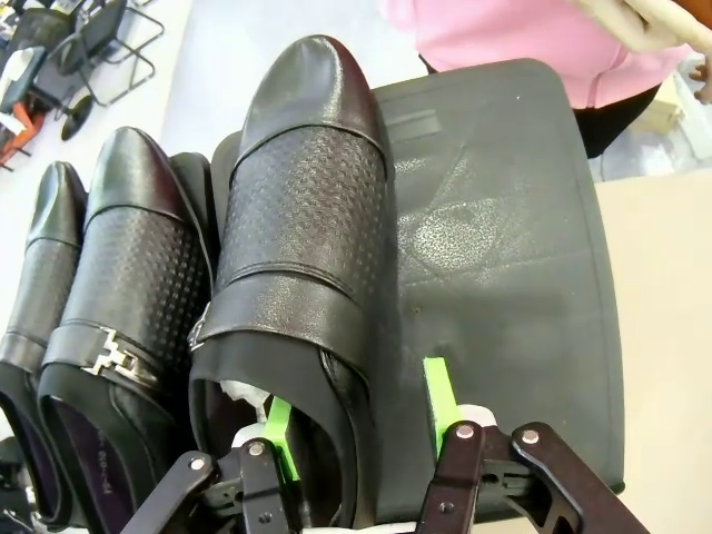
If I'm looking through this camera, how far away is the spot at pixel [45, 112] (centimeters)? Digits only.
233.5

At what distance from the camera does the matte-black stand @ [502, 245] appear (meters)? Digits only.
0.196

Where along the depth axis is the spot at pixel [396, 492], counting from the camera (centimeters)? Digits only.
21.1

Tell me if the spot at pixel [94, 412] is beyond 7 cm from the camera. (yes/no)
Yes

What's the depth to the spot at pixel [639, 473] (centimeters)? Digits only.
21.9

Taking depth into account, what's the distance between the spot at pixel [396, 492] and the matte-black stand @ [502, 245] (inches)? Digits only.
5.9

